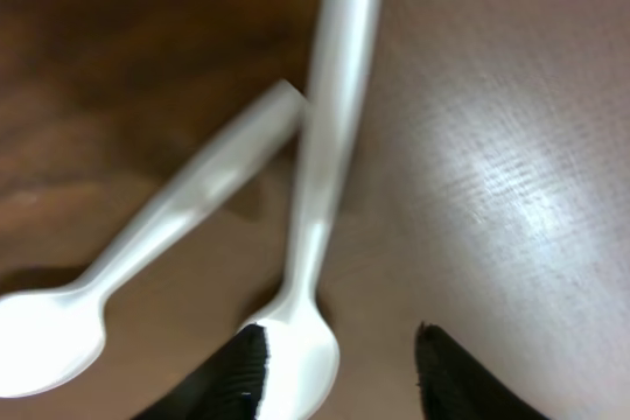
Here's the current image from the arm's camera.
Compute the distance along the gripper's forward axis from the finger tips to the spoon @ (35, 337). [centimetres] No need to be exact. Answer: 3
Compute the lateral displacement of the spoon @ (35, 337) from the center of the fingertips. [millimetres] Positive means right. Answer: -111
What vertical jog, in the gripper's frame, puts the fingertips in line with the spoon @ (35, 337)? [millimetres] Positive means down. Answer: 31
